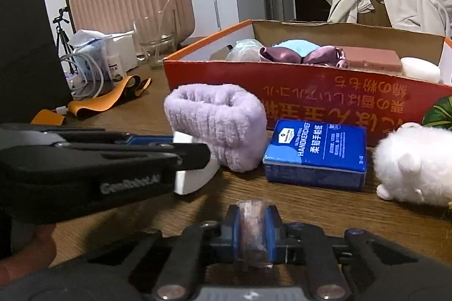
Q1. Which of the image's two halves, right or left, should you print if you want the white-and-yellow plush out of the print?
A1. left

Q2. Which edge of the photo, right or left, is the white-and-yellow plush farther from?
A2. left

